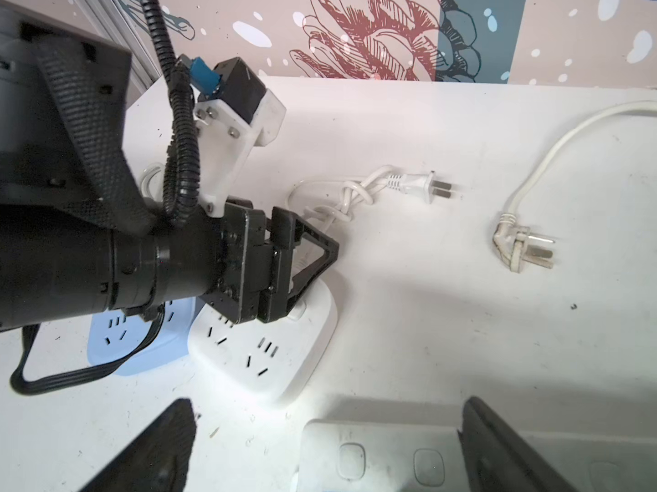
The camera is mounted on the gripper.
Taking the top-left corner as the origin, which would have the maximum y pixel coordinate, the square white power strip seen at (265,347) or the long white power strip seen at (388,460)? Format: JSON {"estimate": "the long white power strip"}
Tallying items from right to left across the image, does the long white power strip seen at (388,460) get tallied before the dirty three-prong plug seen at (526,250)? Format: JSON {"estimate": "no"}
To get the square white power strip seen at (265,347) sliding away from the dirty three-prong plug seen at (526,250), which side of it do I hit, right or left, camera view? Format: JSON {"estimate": "right"}
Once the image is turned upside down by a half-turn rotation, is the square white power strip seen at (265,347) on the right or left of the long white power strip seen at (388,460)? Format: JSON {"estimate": "right"}
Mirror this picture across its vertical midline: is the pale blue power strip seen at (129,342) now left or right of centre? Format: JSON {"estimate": "right"}
